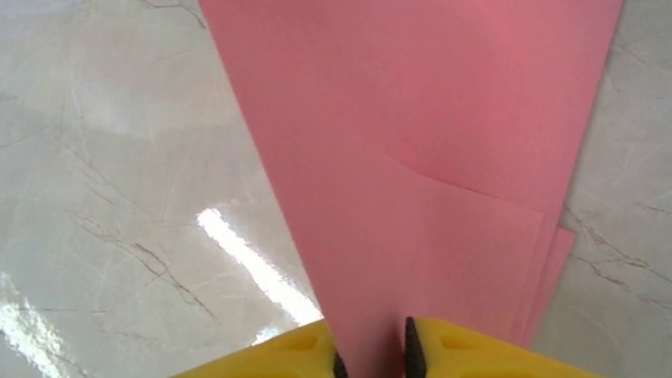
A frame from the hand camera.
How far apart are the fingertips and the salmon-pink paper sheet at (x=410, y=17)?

approx 0.076 m

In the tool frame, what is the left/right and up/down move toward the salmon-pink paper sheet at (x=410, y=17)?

right by 0.008 m, up by 0.052 m

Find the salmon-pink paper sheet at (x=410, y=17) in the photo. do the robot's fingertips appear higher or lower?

lower

